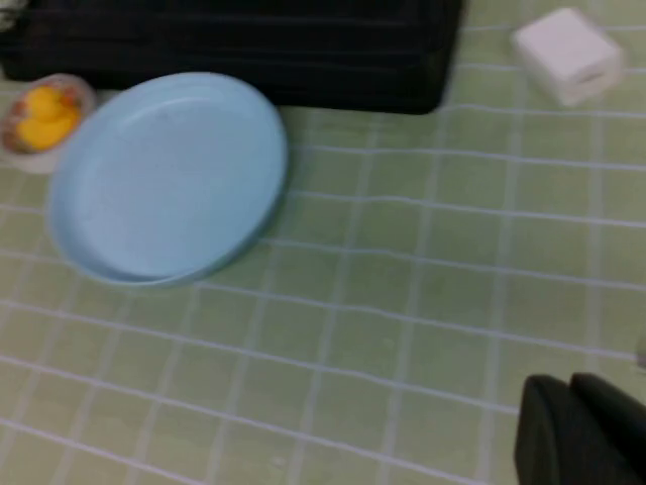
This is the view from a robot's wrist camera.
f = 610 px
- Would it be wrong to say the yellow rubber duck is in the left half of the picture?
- no
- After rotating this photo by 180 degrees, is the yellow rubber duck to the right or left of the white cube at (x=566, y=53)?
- right
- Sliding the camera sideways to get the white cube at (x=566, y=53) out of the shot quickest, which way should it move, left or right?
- left
